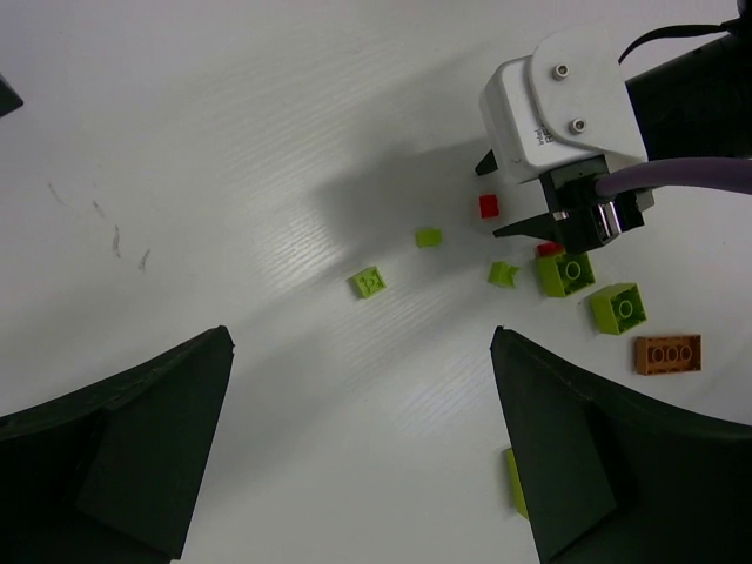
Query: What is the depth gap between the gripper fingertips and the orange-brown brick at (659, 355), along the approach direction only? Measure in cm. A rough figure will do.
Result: 12
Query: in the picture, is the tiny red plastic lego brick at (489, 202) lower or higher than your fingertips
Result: higher
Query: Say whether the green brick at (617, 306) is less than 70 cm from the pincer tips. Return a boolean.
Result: true
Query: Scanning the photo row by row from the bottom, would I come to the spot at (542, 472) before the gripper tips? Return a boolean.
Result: true
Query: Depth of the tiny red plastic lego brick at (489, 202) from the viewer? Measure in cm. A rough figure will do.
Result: 33
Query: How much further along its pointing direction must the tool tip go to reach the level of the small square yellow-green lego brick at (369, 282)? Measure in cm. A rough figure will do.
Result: 11
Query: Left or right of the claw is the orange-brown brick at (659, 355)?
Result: right
